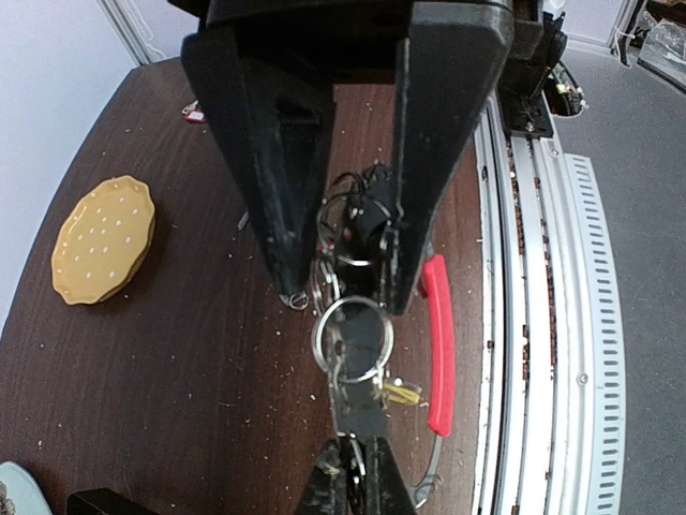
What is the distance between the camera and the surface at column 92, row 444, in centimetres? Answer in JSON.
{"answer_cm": 31}
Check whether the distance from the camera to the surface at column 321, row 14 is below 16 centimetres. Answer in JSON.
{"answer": true}
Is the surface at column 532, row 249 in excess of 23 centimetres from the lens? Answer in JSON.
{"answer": true}
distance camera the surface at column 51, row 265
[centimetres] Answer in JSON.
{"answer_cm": 40}
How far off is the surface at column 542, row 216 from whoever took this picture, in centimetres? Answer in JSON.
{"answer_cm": 37}
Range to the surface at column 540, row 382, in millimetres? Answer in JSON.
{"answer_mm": 298}
